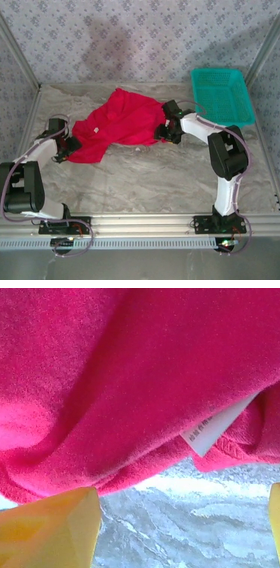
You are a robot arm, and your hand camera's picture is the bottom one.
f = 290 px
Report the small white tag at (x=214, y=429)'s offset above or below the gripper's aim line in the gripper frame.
up 2.0 cm
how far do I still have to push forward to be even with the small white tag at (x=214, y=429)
1.0 cm
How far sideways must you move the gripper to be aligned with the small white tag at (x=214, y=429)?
right 1.0 cm
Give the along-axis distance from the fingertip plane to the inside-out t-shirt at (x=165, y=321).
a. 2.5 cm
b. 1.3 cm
a
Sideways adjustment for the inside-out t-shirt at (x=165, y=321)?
left 0.6 cm
